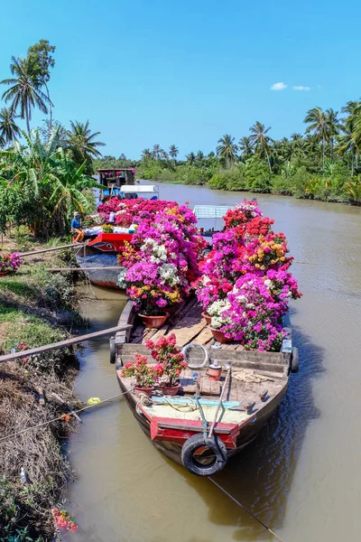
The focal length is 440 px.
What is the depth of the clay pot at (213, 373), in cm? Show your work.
Endpoints: (213, 365), (213, 380)
Physical size ~ 21.1 cm
Size in the image = 380 - 365 = 15 px
Depth = focal length * physical size / size in the image = 440 * 21.1 / 15 = 618.9 cm
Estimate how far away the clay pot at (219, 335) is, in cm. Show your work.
Endpoints: (210, 328), (230, 342)
Physical size ~ 40.3 cm
Size in the image = sqrt((230 - 210)**2 + (342 - 328)**2) = 24 px
Depth = focal length * physical size / size in the image = 440 * 40.3 / 24 = 738.8 cm
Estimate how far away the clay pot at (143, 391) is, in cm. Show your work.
Endpoints: (134, 390), (152, 391)
Physical size ~ 22.7 cm
Size in the image = sqrt((152 - 134)**2 + (391 - 390)**2) = 18 px
Depth = focal length * physical size / size in the image = 440 * 22.7 / 18 = 554.9 cm
